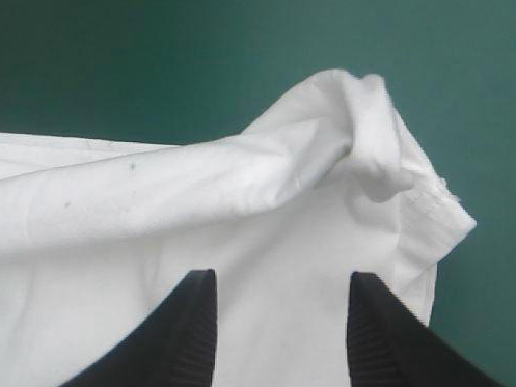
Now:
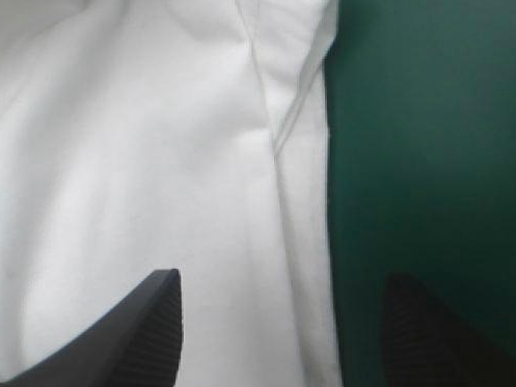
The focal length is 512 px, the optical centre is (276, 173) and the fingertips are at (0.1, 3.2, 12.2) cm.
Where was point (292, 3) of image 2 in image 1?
[449, 224]
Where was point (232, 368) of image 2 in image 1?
out of view
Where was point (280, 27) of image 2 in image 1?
[435, 234]
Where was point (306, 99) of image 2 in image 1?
[423, 275]
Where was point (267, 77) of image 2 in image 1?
[402, 257]
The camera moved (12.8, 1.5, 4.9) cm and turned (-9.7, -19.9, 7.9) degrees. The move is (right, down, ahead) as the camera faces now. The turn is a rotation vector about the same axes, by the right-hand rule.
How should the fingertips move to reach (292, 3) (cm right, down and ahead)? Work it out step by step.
Same point in image 1: (449, 224)
Lens distortion: small
Without the rotation = (449, 224) rotated by (9.7, 19.9, -7.9) degrees = (685, 94)
Shift in x = 685 − 292 = 393 px
Pixels from centre = 685 − 276 = 409 px
Depth = (focal length × move right − pixels from centre × move ahead) ÷ shift = (512 × 12.8 − 409 × 4.9) ÷ 393 = (6553.6 − 2004.1) ÷ 393 = 4549.5 ÷ 393 = 11.6 cm
Right of the camera = (x − centre x) × depth ÷ focal length = (292 − 276) × 11.6 ÷ 512 = 0.4 cm
Down from the camera = (y − centre y) × depth ÷ focal length = (3 − 173) × 11.6 ÷ 512 = -3.9 cm
Offset = (right, down, depth) − fingertips = (0.4, -3.9, 11.6) − (0.1, 3.2, 12.2) = (0.3, -7.1, -0.6) cm
Between the fingers? no
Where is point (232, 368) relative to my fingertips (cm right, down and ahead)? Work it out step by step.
Same point in image 1: out of view, so can't triangulate
Estimated depth ≈ 15.4 cm
Right of the camera = (x − centre x) × depth ÷ focal length = (232 − 276) × 15.4 ÷ 512 = -1.3 cm
Down from the camera = (y − centre y) × depth ÷ focal length = (368 − 173) × 15.4 ÷ 512 = 5.9 cm
Offset = (right, down, depth) − fingertips = (-1.3, 5.9, 15.4) − (0.1, 3.2, 12.2) = (-1.4, 2.7, 3.2) cm
Between the fingers? no
